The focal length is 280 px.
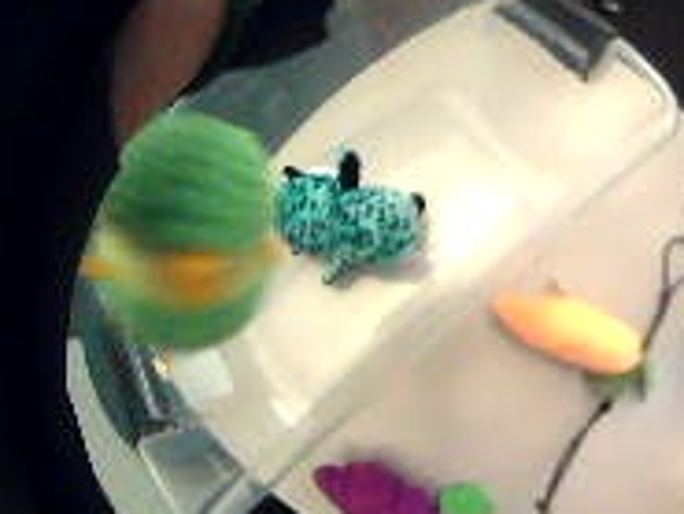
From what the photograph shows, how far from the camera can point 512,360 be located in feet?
0.754

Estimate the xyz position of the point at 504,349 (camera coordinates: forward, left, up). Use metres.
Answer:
(0.236, -0.155, -0.093)

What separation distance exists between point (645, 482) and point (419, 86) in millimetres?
496

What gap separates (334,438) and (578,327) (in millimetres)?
288

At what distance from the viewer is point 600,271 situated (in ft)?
0.690

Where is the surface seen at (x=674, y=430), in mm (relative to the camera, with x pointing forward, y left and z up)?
(113, -346, -201)

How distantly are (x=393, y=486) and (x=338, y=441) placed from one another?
0.081 meters

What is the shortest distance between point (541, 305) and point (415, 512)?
24.8 centimetres

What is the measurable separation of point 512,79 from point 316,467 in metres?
0.438

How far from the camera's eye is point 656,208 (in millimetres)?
191

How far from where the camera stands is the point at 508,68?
0.604 ft

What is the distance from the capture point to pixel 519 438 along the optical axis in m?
0.204

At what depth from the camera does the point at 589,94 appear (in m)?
0.138

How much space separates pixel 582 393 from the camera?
0.615ft

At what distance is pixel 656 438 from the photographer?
0.410ft

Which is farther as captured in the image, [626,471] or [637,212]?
[637,212]

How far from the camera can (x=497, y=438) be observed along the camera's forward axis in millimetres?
215

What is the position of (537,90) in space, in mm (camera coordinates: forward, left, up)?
(169, -136, 143)

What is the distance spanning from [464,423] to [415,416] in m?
0.051
